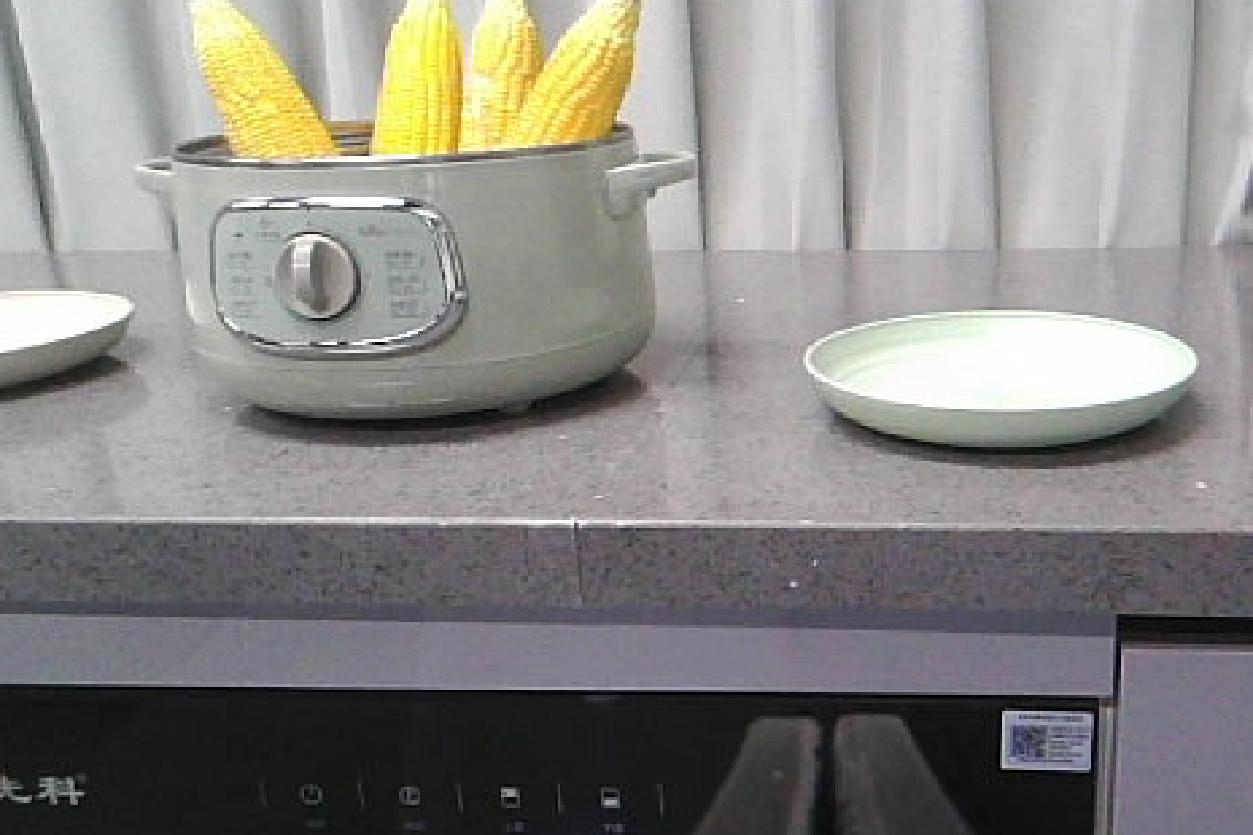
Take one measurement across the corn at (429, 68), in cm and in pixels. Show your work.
Actual span ≈ 4.4 cm
Edges: (384, 62), (462, 73)
Span in the image = √((462 - 384)² + (73 - 62)²) = 79 px
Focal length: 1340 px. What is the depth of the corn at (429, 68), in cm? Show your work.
Distance from the camera = focal length · actual span / span in the image = 1340 · 4.4 / 79 = 74.6 cm
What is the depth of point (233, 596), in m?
0.577
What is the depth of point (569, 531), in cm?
55.5
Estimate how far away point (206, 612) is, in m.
0.592
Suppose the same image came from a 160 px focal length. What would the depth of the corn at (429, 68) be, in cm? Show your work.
Distance from the camera = focal length · actual span / span in the image = 160 · 4.4 / 79 = 8.9 cm
